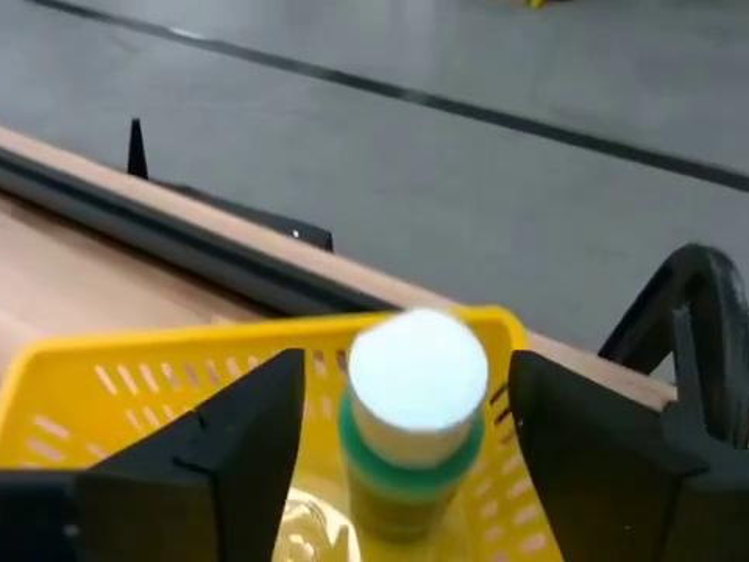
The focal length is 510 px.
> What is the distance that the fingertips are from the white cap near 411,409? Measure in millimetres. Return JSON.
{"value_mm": 18}
